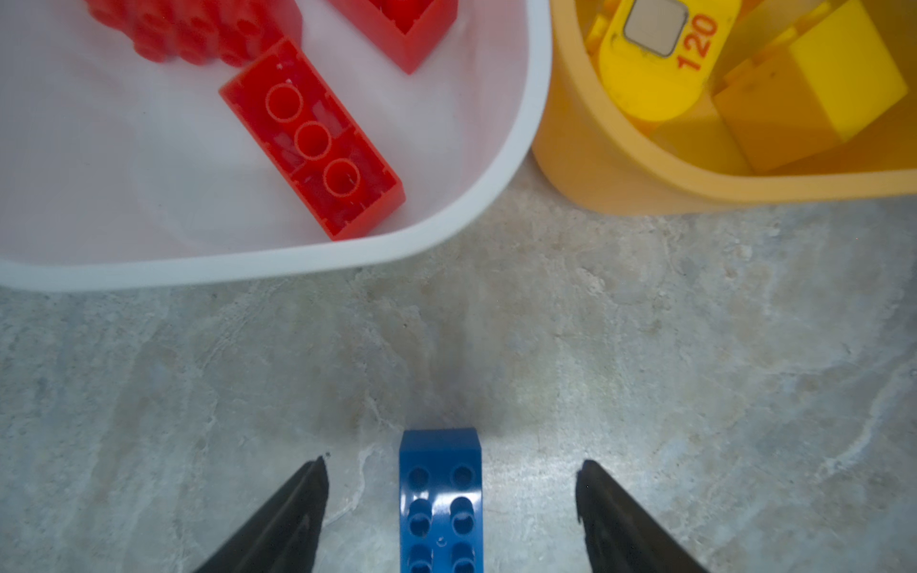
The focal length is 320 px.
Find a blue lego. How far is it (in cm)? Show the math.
Pixel: (441, 500)
Edges: (399, 501), (482, 500)
Apparent size = √((482 - 399)² + (501 - 500)²) = 83 px
Real size ≈ 3.1 cm
Depth = focal length · real size / apparent size = 320 · 3.1 / 83 = 12.0 cm
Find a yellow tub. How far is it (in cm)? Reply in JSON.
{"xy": [683, 170], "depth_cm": 7.8}
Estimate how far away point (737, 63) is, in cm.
14.6
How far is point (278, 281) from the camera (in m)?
0.14
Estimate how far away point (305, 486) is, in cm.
8.0
